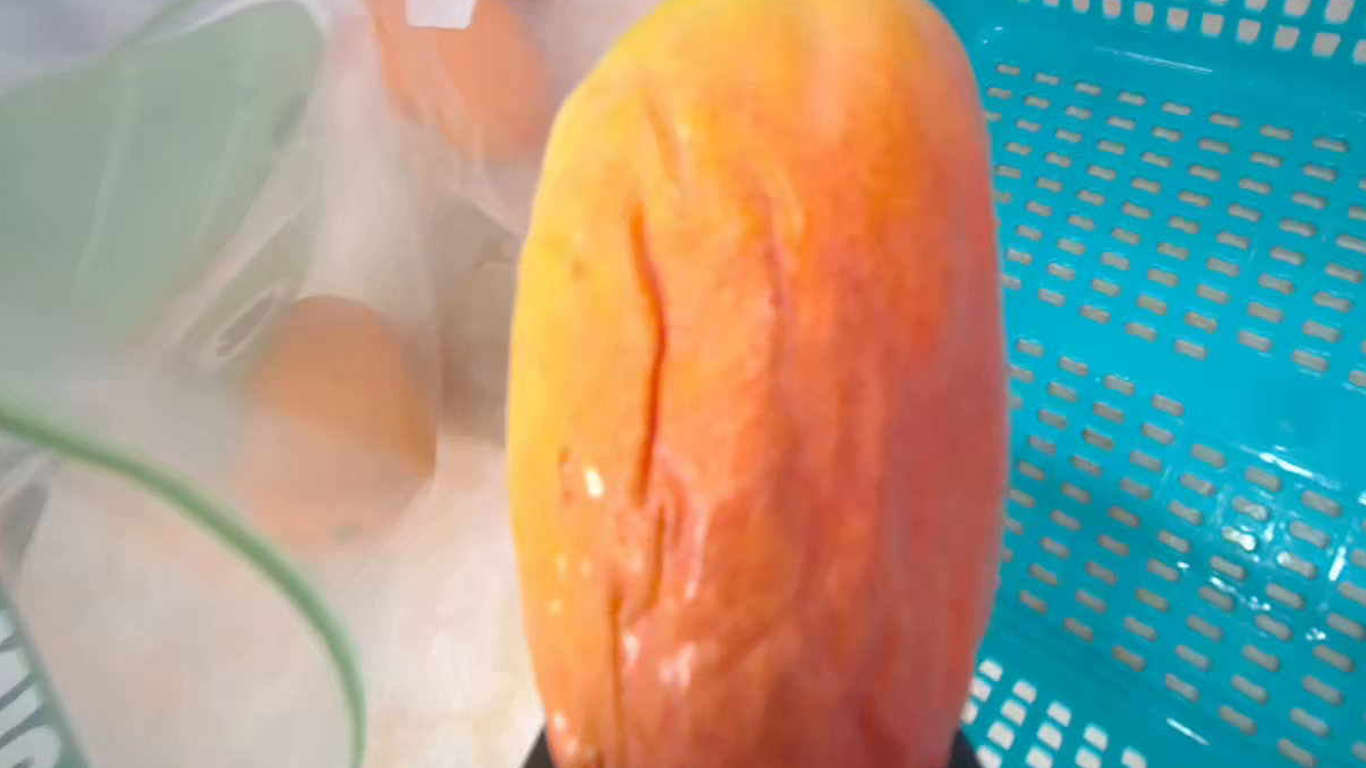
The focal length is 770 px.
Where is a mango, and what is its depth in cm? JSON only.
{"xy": [759, 341], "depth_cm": 6.4}
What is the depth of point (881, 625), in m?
0.067
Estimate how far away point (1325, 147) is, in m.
0.232
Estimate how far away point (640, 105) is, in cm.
6.9
